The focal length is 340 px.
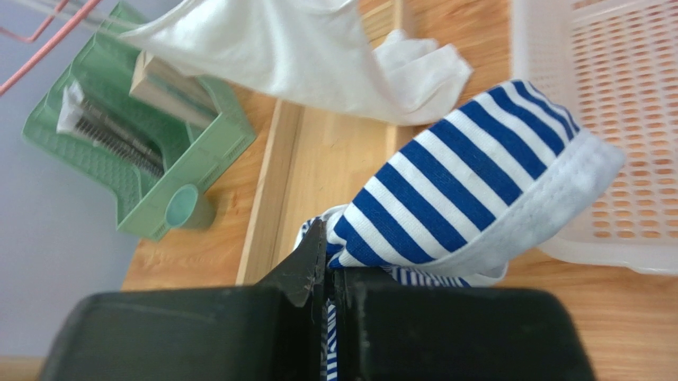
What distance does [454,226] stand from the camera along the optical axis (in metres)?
0.082

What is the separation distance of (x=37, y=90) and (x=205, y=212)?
490 millimetres

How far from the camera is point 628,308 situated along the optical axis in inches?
10.78

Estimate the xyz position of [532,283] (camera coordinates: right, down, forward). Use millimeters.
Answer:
(186, 89, 318)

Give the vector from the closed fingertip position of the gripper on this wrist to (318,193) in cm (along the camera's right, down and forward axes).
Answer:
(-2.4, -1.1, 36.8)

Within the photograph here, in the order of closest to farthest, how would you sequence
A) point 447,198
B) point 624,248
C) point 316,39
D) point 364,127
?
1. point 447,198
2. point 624,248
3. point 316,39
4. point 364,127

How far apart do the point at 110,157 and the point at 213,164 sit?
313mm

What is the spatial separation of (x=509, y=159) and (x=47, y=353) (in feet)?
3.147

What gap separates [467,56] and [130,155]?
0.613 metres

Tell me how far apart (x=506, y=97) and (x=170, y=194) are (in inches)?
27.65

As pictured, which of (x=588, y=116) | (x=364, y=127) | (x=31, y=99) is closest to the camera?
(x=588, y=116)

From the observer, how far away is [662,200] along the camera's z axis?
0.933 feet

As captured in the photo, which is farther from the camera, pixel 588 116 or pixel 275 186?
pixel 275 186

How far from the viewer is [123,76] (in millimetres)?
718

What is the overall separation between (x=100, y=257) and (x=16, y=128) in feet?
1.047

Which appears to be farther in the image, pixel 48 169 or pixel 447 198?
pixel 48 169

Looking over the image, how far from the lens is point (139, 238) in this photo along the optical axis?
851 millimetres

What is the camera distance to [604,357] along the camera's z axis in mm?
271

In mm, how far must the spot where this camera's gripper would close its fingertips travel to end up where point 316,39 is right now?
206

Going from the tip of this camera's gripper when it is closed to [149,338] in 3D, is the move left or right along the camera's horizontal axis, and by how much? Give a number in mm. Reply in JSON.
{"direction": "left", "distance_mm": 17}

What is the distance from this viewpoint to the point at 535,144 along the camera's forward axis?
0.270 ft

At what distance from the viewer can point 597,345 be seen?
0.904ft

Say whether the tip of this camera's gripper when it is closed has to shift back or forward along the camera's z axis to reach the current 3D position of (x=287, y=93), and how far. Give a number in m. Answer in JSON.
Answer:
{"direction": "forward", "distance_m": 0.188}

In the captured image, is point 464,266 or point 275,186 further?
point 275,186

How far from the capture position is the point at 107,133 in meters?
0.609

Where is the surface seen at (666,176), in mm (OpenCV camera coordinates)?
(284, -11, 290)

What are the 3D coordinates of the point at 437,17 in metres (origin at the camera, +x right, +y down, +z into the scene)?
(0.161, -0.270, 0.531)
